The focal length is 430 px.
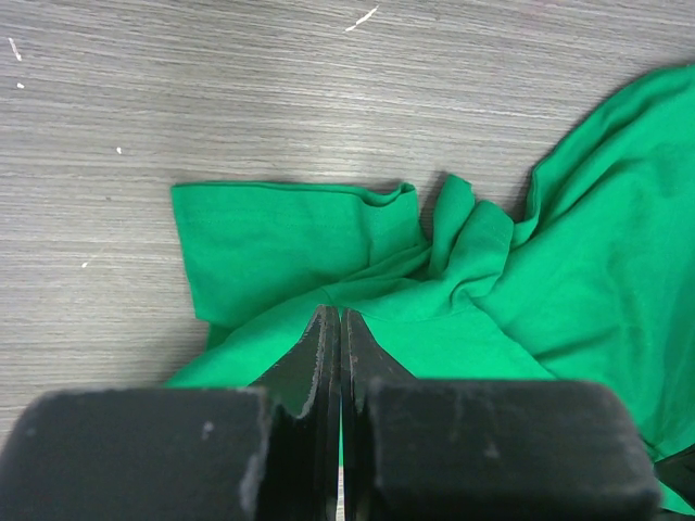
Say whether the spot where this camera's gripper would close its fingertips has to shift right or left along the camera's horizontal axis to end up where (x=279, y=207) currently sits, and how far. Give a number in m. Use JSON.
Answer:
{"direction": "left", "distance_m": 0.039}

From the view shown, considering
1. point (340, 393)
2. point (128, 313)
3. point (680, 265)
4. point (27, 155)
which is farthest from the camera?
point (680, 265)

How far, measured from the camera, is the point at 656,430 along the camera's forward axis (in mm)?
377

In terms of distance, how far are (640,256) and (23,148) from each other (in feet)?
1.344

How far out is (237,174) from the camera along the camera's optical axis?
258 mm

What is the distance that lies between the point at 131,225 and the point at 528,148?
0.261 m

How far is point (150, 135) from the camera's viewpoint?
0.243 metres

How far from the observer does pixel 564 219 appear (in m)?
0.283

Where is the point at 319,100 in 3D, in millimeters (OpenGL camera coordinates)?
(-17, 98, -255)

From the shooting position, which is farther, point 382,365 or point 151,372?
point 151,372

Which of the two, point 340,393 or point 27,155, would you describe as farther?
point 27,155

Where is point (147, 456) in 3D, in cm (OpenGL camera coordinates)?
(-1.5, -1.4, -3.1)

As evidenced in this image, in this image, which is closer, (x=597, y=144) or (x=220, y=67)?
(x=220, y=67)

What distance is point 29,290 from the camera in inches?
9.95

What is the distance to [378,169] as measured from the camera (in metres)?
0.274

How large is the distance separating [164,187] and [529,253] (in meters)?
0.234

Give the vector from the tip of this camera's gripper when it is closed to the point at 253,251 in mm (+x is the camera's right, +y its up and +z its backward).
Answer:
(-56, 26, -119)

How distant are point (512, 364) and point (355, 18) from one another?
0.831ft

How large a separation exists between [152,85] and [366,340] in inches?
8.25

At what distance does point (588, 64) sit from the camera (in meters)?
0.281

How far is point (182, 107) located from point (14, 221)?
11.6 centimetres

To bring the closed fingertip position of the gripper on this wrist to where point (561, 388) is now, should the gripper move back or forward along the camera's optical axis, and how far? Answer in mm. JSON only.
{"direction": "back", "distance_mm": 115}

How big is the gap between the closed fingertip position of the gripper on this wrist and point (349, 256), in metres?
0.134

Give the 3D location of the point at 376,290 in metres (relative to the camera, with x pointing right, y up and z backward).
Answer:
(0.017, -0.017, -0.266)

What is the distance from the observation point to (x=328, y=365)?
0.295 ft

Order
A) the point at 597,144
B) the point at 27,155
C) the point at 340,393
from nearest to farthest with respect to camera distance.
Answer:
the point at 340,393 → the point at 27,155 → the point at 597,144

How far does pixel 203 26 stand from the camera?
0.233 meters
